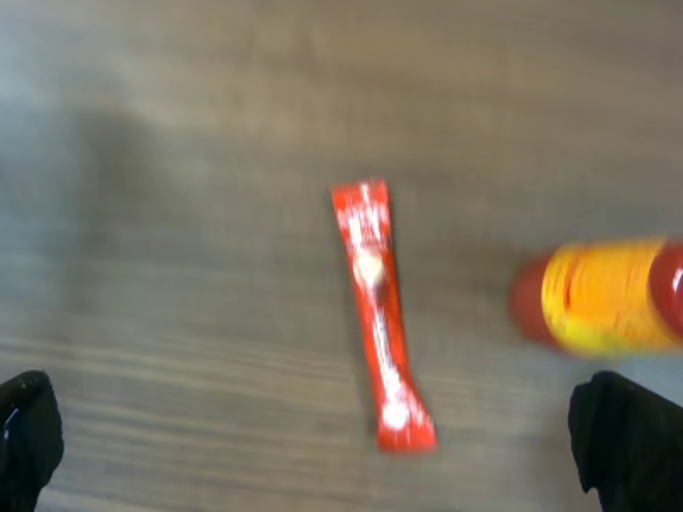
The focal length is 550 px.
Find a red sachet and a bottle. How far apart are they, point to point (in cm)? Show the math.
Red sachet: at (362, 201), depth ≈ 33.1 cm
Bottle: at (639, 294), depth ≈ 23.0 cm
Offset in the image plane ≈ 11.7 cm
Depth offset = 33.1 - 23.0 = 10.1 cm
Straight-line distance = sqrt(offset in the image plane^2 + depth offset^2) = sqrt(11.7^2 + 10.1^2) = 15.5 cm
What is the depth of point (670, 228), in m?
0.360
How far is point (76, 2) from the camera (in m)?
0.349
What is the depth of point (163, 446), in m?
0.300
